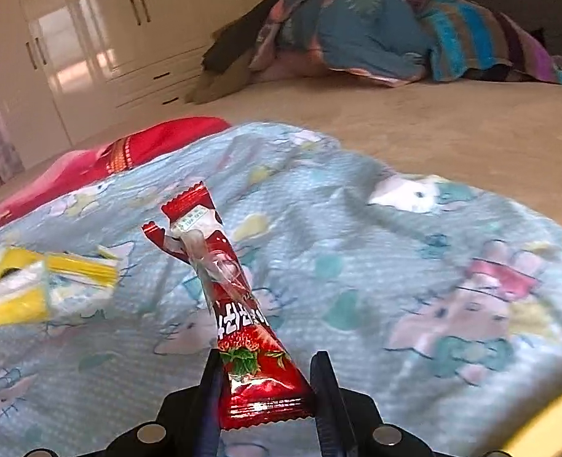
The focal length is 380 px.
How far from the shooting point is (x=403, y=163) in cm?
47.1

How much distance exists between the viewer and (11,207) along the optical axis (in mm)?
748

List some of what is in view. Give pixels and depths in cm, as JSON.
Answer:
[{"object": "red strawberry wrapper", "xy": [238, 321], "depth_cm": 11.2}]

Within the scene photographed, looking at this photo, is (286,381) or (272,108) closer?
(286,381)

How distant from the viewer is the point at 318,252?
10.88 inches

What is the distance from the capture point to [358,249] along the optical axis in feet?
0.885

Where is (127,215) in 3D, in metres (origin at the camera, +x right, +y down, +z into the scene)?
(-0.197, -0.020, 0.459)

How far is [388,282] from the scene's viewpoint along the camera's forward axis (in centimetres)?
23.4

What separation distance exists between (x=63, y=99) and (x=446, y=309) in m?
2.798

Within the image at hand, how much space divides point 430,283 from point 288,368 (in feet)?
0.491

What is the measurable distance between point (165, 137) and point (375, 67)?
0.553 meters

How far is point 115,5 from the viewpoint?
2177mm

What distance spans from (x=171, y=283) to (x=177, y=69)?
2.676 meters

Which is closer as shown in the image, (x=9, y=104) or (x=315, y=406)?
(x=315, y=406)

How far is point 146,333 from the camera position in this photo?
0.251m

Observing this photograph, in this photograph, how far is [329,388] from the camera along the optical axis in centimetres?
9.4

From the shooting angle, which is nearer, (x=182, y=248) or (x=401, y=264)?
(x=182, y=248)

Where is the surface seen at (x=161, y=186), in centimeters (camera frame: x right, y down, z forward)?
(-17.3, -6.4, 53.1)
